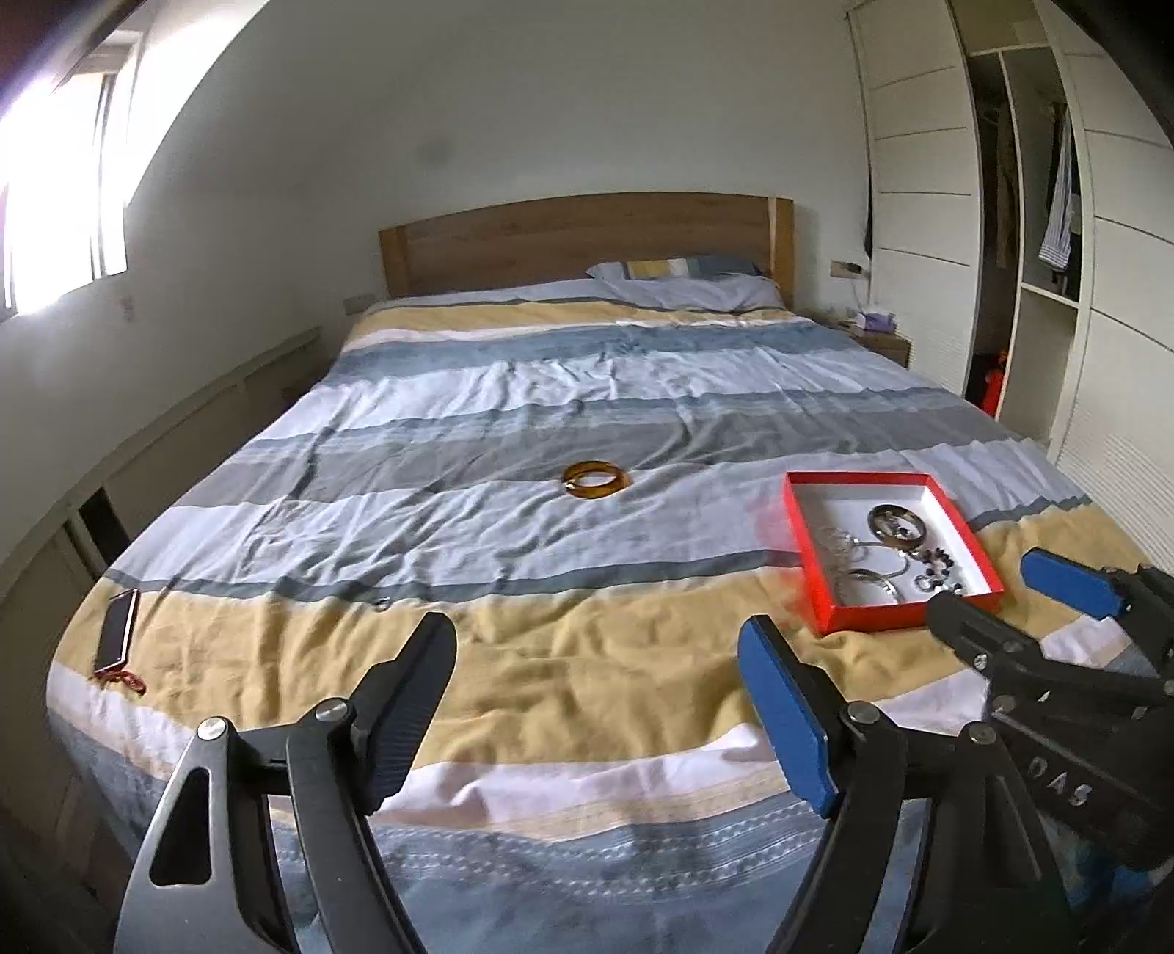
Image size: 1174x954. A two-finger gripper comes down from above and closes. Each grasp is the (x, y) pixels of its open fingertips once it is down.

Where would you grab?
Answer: [[861, 518], [928, 546]]

